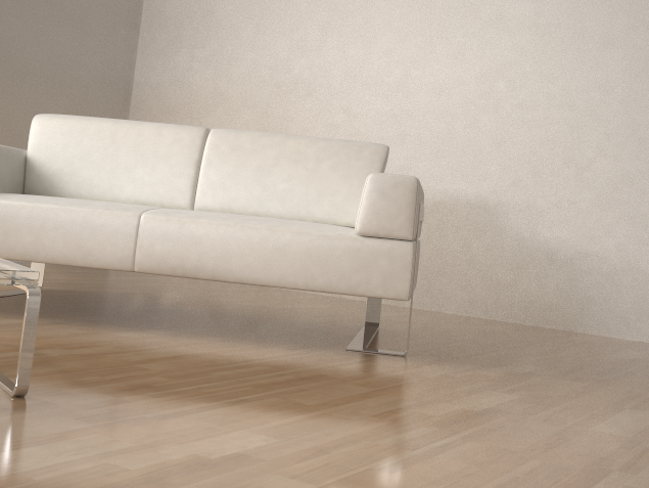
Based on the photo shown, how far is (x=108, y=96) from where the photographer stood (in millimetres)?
5738

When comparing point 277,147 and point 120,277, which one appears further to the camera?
point 120,277

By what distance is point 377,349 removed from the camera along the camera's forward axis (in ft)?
10.1

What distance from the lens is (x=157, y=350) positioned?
8.63 ft

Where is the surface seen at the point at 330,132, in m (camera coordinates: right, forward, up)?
(0.03, 5.07, 0.64)

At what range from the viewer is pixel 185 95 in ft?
18.6

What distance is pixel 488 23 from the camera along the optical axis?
4.57 meters

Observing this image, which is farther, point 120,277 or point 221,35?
point 221,35

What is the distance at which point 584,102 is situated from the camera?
169 inches

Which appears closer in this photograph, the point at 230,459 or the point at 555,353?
the point at 230,459

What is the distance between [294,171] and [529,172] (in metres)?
1.49

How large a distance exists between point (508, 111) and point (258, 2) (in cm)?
180

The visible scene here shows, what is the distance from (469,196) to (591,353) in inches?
51.8

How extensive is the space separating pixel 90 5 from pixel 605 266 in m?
3.46

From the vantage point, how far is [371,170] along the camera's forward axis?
3.47m

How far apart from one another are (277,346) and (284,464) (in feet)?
4.49

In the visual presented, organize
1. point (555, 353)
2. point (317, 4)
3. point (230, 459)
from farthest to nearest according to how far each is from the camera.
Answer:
point (317, 4)
point (555, 353)
point (230, 459)

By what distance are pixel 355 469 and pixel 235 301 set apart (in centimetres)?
272

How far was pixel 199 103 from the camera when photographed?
5.59 metres

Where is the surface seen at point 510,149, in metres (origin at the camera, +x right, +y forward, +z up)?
(0.95, 4.49, 0.48)

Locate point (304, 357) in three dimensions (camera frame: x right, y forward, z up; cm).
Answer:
(-6, 275, -33)

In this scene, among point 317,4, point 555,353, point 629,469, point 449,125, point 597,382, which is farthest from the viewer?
point 317,4

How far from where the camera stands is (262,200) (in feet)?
11.4
